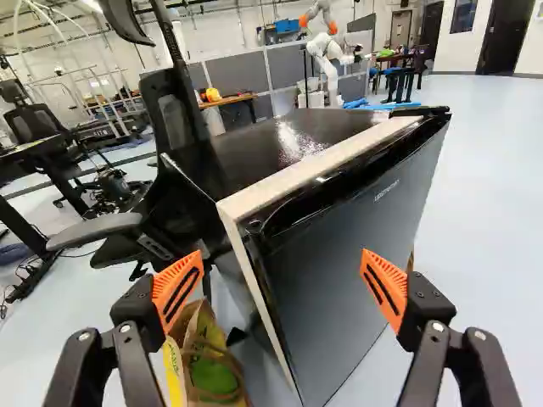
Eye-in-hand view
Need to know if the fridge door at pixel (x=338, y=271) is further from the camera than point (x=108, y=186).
No.
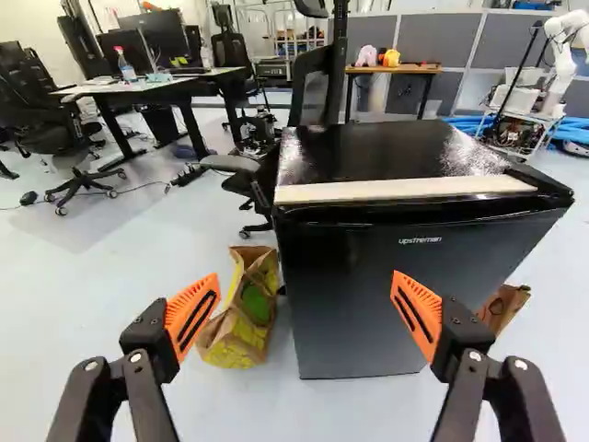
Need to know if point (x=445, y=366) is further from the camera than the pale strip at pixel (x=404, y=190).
No.
